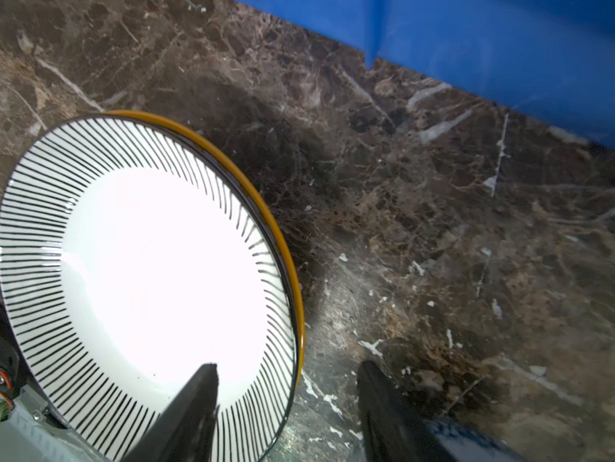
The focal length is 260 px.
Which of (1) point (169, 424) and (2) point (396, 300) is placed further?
(2) point (396, 300)

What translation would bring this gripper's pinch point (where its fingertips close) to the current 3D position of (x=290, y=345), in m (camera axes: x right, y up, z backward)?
(0.000, 0.002, -0.021)

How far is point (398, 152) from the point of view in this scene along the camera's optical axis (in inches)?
5.32

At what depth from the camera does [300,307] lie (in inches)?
4.77

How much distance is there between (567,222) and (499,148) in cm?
4.4

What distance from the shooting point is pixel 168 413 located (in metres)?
0.067

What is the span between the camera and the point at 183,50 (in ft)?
0.488

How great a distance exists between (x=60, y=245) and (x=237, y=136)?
0.143m

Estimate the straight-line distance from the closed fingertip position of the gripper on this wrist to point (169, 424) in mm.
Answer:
42

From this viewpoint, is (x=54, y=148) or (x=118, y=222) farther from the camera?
(x=118, y=222)

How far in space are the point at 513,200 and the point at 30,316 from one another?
297 mm

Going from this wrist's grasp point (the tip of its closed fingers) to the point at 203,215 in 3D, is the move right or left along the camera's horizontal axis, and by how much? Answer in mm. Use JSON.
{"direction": "left", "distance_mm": 52}

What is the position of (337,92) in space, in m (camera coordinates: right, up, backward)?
(0.015, 0.068, -0.136)

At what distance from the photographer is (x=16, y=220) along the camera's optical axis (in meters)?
0.146

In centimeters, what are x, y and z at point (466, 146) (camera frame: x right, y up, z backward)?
(7.5, 3.8, -12.8)

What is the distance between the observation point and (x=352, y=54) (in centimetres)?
13.1

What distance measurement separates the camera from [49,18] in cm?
16.4

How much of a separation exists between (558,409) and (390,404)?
13.3cm

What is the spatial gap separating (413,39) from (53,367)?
0.940 feet

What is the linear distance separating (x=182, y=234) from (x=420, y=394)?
16.7 cm

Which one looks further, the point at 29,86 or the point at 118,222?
the point at 29,86

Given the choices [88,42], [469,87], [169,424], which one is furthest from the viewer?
[88,42]

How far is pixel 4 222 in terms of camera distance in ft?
0.471

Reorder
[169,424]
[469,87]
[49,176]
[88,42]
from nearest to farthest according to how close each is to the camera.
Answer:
[169,424]
[469,87]
[49,176]
[88,42]

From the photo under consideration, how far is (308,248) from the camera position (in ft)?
0.509

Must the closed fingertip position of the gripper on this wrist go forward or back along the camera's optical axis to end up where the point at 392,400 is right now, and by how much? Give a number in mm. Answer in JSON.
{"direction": "back", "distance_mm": 20}

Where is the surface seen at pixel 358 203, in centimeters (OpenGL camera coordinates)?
(2.7, 1.4, -14.4)
